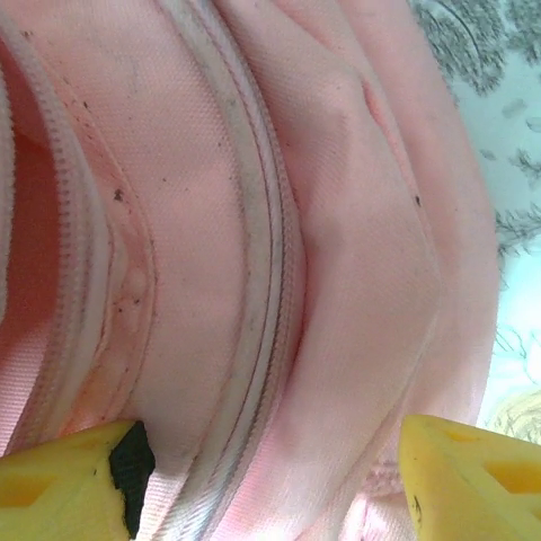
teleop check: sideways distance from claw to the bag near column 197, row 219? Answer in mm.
left 15 mm
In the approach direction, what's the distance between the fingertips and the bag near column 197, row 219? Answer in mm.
~19 mm
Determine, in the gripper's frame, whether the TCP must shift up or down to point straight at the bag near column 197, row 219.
up
